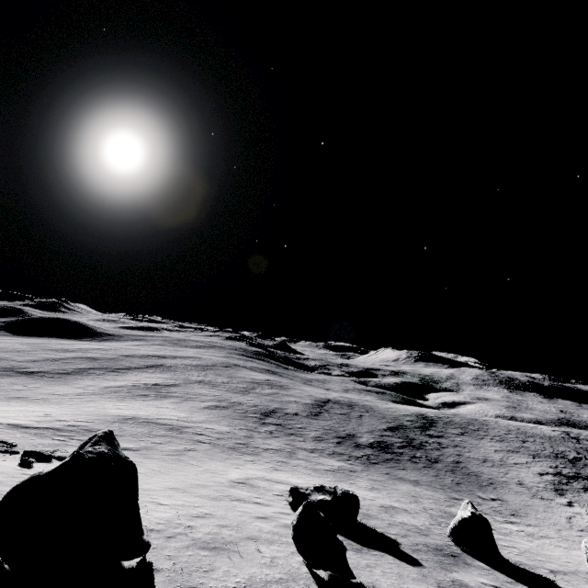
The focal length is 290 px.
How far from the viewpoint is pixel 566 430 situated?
64312mm

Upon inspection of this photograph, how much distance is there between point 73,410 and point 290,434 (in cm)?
2301

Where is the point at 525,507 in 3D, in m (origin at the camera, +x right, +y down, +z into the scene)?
(21.66, 20.03, 27.56)

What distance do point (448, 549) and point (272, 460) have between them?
13.7 meters

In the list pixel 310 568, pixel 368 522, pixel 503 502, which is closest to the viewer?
pixel 310 568

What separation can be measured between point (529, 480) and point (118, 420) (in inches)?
1768

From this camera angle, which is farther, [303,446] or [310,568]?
[303,446]

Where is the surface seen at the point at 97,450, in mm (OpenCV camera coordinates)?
(-4762, 3803, 7137)

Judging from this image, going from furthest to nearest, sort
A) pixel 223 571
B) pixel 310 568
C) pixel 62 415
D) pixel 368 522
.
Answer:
pixel 62 415, pixel 368 522, pixel 310 568, pixel 223 571

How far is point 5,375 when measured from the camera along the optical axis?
50.0 m

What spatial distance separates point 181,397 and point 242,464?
27772 mm

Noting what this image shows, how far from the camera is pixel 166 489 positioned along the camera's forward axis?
43.3 feet

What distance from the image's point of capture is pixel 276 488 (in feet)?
58.6

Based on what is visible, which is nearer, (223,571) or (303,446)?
(223,571)

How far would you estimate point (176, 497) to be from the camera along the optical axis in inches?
488

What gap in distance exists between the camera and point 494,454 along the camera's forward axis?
4116cm

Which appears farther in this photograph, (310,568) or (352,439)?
(352,439)

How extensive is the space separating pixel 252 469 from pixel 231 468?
161 centimetres

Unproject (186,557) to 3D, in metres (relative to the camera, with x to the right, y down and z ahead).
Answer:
(-2.86, 7.03, 7.85)

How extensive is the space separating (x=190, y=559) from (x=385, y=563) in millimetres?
7546

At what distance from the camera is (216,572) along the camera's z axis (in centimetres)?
744

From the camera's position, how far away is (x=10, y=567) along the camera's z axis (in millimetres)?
5586

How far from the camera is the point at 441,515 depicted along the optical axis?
844 inches
